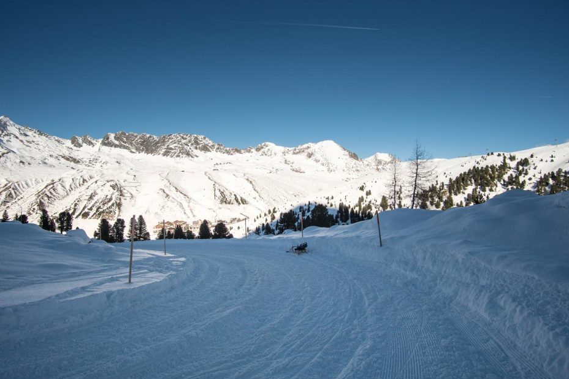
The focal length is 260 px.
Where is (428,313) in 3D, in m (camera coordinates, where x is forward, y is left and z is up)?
(7.30, -3.88, -3.34)

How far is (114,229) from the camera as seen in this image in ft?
222

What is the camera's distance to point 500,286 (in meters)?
7.46

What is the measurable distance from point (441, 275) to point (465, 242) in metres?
2.38

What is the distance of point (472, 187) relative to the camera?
46.3m

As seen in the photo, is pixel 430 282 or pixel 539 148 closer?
pixel 430 282

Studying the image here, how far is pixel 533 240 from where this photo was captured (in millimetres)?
9937

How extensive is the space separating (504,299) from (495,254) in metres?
2.52

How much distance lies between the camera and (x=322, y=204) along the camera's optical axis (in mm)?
76626

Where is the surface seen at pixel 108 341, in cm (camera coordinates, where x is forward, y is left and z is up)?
(546, 370, -320)

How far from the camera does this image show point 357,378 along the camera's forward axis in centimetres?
454

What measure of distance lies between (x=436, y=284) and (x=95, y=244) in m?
18.6

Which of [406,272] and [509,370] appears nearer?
[509,370]

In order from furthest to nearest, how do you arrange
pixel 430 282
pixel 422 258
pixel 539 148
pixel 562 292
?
1. pixel 539 148
2. pixel 422 258
3. pixel 430 282
4. pixel 562 292

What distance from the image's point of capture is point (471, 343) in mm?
5737

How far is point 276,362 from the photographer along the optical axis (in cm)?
492

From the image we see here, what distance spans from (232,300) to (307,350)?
3699mm

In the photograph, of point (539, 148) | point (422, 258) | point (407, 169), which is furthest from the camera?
point (539, 148)

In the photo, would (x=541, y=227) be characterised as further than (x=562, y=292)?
Yes

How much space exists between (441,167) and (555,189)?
120 ft

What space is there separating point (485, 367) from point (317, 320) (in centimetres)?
339

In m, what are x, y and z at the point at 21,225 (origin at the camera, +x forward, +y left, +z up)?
(15.60, 16.13, -2.24)

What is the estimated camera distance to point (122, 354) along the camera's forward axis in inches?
196
